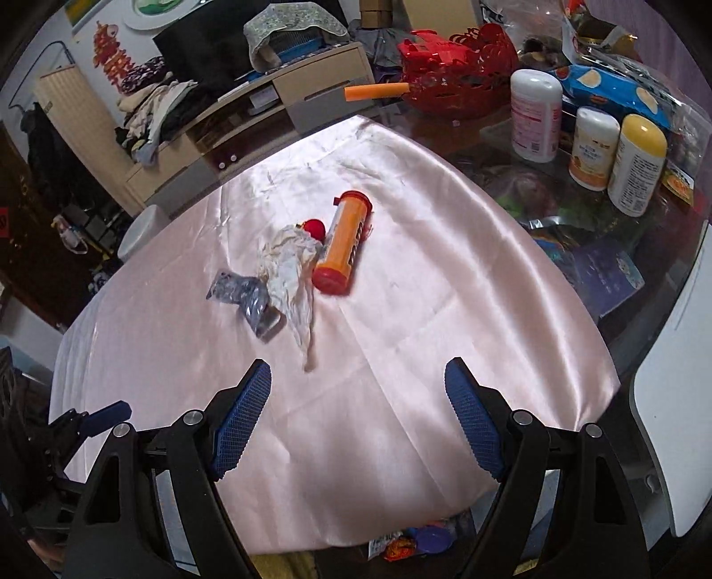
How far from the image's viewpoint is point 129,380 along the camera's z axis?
0.833 feet

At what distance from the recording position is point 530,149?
0.234m

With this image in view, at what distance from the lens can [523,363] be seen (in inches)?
5.66

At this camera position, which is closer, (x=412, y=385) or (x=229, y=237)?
(x=412, y=385)

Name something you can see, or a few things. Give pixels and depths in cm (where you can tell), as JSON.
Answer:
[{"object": "table", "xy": [401, 356], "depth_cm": 17.8}, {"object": "low beige cabinet", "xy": [284, 102], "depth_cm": 112.5}, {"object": "white chair", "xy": [672, 422]}, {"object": "red paper ornament", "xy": [113, 53]}]

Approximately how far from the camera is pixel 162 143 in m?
1.008

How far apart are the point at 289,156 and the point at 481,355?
412 millimetres

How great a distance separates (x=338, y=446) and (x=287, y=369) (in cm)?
7.1

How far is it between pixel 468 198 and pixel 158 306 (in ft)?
1.307

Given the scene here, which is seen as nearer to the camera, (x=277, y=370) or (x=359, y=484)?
(x=359, y=484)

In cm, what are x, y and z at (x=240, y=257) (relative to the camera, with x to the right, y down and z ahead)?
(-13.2, -4.1, 29.6)

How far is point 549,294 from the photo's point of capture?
0.148 meters

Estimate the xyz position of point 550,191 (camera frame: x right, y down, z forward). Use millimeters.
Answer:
(211, -110, 227)

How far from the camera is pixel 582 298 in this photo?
168 mm

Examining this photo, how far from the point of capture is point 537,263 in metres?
0.160

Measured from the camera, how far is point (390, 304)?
202mm

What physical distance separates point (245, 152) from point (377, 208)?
146.3cm

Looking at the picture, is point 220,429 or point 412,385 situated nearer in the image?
point 220,429
